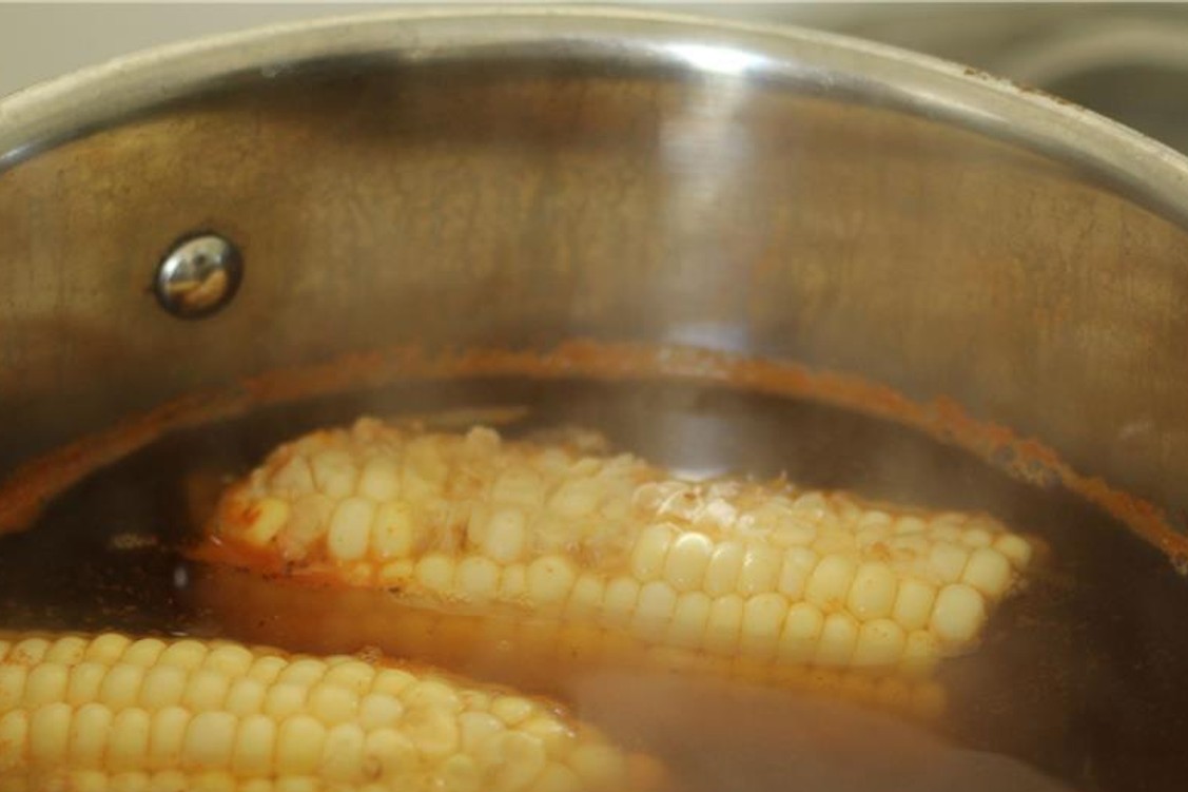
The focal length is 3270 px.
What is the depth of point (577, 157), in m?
0.534
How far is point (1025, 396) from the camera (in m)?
0.540
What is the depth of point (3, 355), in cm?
50.5
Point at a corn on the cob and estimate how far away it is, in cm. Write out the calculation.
Location: (621, 549)
Endpoints: (229, 497), (1000, 598)
Size in the image = sqrt((1000 - 229)^2 + (598 - 497)^2) = 778 px
Physical size: about 12.3 cm
Distance = focal length * physical size / size in the image = 3270 * 12.3 / 778 = 51.7 cm
